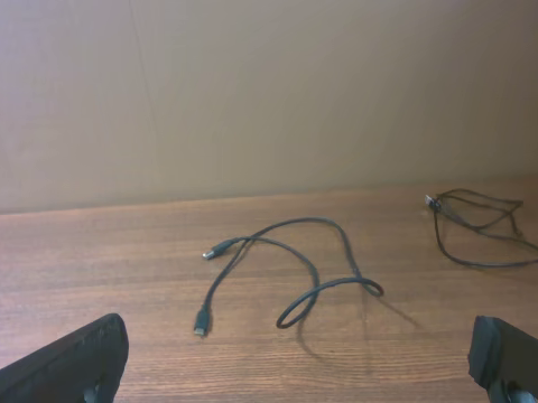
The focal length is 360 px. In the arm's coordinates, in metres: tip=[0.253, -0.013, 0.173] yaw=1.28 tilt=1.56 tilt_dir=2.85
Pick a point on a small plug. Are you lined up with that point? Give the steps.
Small plug: at (202, 322)
Spot straight below the gripper: below the picture
Error right in the picture ≈ -0.117 m
Error up in the picture ≈ 0.201 m
Picture right, in the arm's axes = (cos(yaw), sin(yaw)) = (cos(1.28), sin(1.28)) = (0.287, 0.958)
Picture up, in the arm's axes = (-sin(yaw), cos(yaw)) = (-0.958, 0.287)
Move = error right * picture right + error up * picture up = -0.117 * (0.287, 0.958) + 0.201 * (-0.958, 0.287) = (-0.226, -0.054) m
Goal = tip + move = (0.253, -0.013) + (-0.226, -0.054) = (0.027, -0.067) m
Distance to move = sqrt((-0.226)^2 + (-0.054)^2) = 0.232 m
Lined up (within 0.02 m)? 0.232 >= 0.02, so no
